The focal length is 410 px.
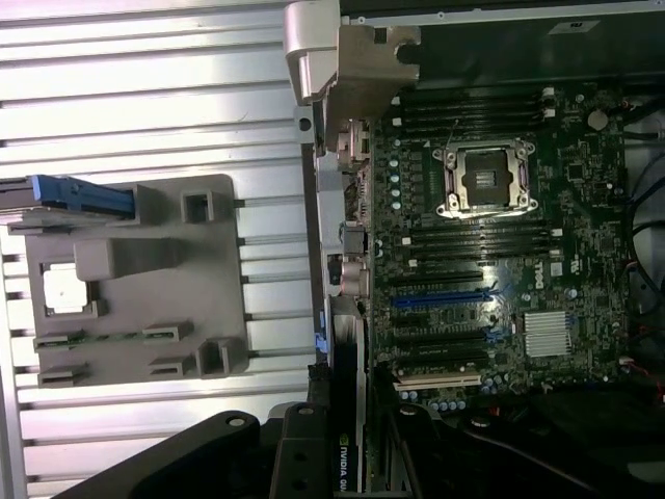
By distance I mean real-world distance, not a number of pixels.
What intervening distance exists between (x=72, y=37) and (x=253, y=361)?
15.21 inches

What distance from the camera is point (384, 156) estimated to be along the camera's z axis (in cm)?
40.4

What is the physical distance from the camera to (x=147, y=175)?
425mm

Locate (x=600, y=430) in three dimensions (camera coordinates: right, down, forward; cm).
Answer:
(21.3, 14.0, 32.1)

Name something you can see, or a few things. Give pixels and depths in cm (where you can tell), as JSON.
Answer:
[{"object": "gpu", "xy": [348, 365]}, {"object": "motherboard", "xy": [478, 260], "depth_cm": 40.9}]

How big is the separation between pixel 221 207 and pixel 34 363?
0.876ft

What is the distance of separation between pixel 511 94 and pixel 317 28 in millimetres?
237

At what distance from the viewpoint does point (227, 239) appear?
1.388ft

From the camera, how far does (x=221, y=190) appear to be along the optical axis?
1.382 feet

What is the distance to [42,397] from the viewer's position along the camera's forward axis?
0.436 metres

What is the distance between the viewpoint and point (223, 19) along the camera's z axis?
0.417 metres

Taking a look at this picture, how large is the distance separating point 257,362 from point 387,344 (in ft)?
0.454

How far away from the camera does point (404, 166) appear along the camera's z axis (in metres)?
0.405

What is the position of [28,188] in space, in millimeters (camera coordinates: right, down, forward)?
(-204, -44, 272)

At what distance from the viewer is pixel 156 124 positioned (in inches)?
16.65
